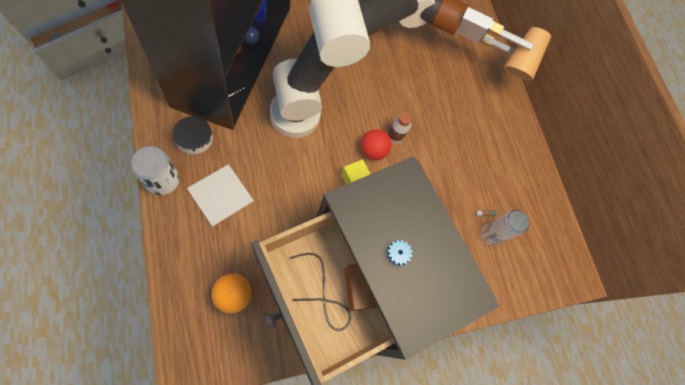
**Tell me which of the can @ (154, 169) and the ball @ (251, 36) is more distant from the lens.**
The ball.

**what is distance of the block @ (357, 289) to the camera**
About 30.3 inches.

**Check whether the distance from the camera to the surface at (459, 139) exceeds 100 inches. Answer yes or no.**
No.

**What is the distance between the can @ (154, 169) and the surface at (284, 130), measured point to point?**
About 12.0 inches.

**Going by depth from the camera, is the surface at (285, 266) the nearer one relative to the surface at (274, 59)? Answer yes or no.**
Yes.

